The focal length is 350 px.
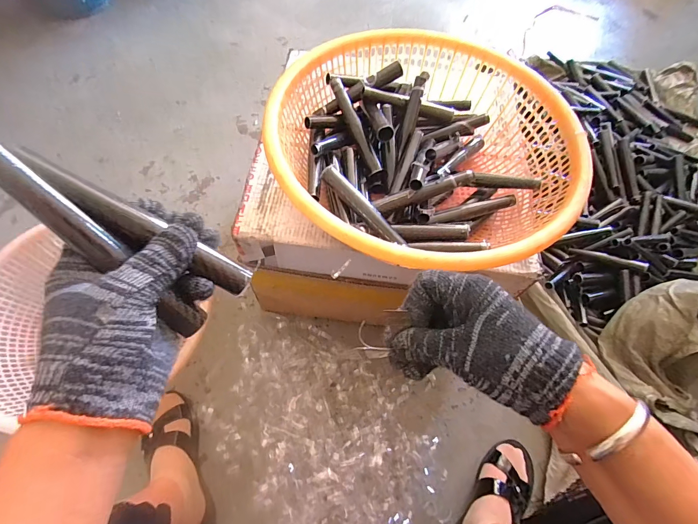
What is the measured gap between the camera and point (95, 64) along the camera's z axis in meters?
1.050

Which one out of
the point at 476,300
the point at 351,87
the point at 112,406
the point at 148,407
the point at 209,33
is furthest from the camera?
the point at 209,33

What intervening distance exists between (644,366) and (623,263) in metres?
0.217

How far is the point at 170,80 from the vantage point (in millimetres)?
1051

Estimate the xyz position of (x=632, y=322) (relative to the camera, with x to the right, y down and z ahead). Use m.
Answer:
(0.564, 0.121, 0.697)

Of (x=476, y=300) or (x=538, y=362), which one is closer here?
(x=538, y=362)

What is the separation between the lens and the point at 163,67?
107.0cm

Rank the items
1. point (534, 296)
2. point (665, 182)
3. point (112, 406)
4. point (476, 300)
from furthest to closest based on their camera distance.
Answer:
point (665, 182) → point (534, 296) → point (476, 300) → point (112, 406)

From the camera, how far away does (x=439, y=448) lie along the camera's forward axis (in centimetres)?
63.8

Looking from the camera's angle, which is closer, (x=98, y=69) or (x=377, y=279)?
(x=377, y=279)

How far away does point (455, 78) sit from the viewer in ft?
1.872

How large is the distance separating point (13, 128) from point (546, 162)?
123.3cm

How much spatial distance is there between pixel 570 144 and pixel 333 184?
0.312 meters

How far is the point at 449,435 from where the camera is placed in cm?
67.2

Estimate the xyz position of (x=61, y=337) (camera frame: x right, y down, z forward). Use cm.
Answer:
(-15.0, 3.9, 18.3)

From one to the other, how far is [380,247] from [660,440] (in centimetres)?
24.6

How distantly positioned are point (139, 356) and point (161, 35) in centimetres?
131.8

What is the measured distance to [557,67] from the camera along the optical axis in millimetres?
1095

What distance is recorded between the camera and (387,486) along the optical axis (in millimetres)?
605

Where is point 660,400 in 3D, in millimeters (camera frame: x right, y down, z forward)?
(549, 245, 618)

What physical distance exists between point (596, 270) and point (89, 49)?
1530 mm

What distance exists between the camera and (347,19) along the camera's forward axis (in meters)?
1.238

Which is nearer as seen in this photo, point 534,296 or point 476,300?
point 476,300
